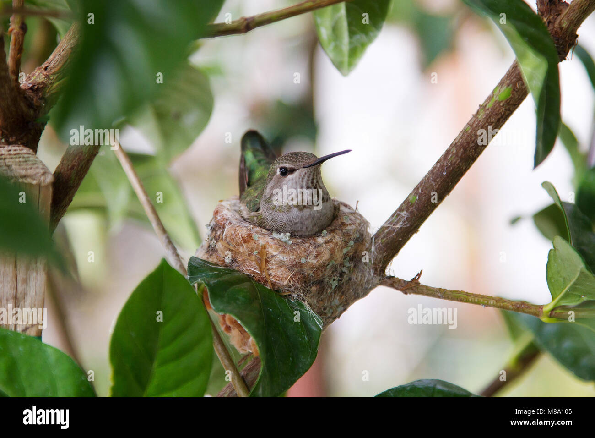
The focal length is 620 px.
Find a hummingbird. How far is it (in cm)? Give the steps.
Pixel: (284, 188)
Endpoints: (241, 148), (325, 227)
Apparent span = √((325 − 241)² + (227 − 148)²) = 115 px
True span ≈ 3.3 cm
Distance from the camera = focal length × true span / apparent span = 620 × 3.3 / 115 = 17.8 cm
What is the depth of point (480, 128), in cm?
11.4
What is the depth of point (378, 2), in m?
0.132
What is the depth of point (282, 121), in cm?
23.0
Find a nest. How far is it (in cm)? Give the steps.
Pixel: (294, 261)
Endpoints: (198, 249), (370, 271)
Apparent span = √((370 − 198)² + (271 − 249)²) = 173 px
True span ≈ 4.4 cm
Distance from the camera = focal length × true span / apparent span = 620 × 4.4 / 173 = 15.8 cm
